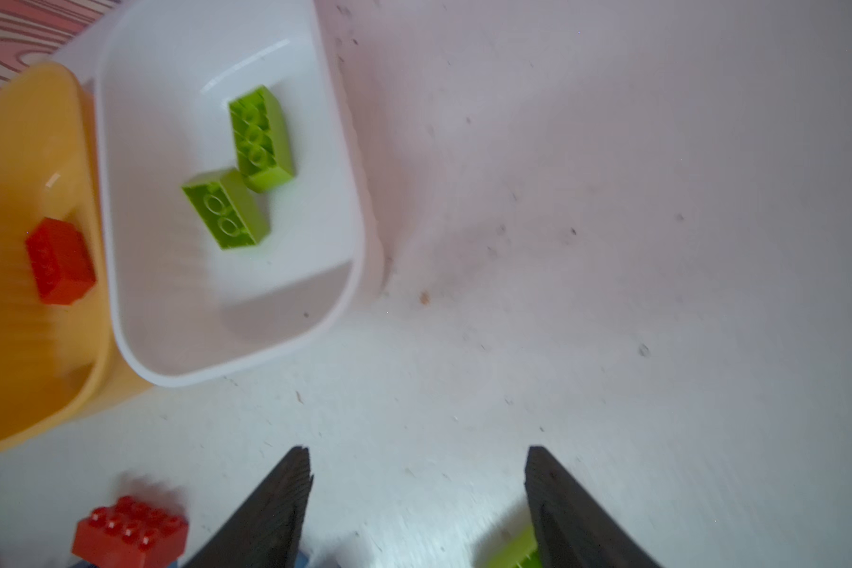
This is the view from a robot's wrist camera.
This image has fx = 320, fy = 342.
For the lime green lego near [256, 115] to reach the white container near [212, 310], which vertical direction in the image does it need to move?
(a) up
(b) down

b

Going sideways, which direction moves the gripper toward the lime green lego near [256, 115]: right or left?
(a) left
(b) right

a

Which way do you shift the gripper sideways to widen the gap between it and the white container near [212, 310]?
(a) left
(b) right

b

